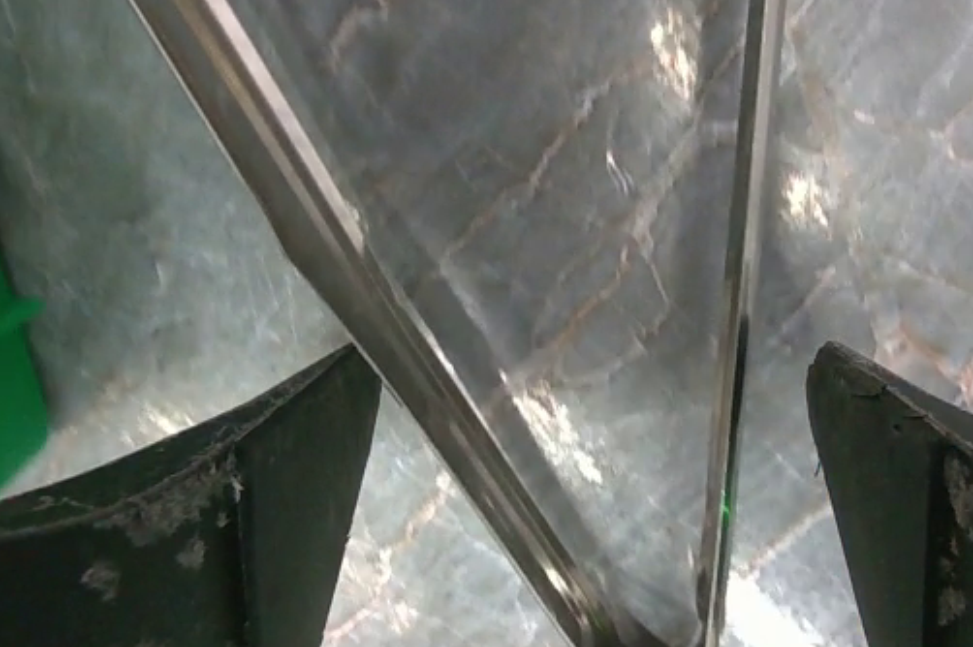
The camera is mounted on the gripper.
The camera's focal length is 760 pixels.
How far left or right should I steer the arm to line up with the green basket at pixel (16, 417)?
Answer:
107 millimeters to the left
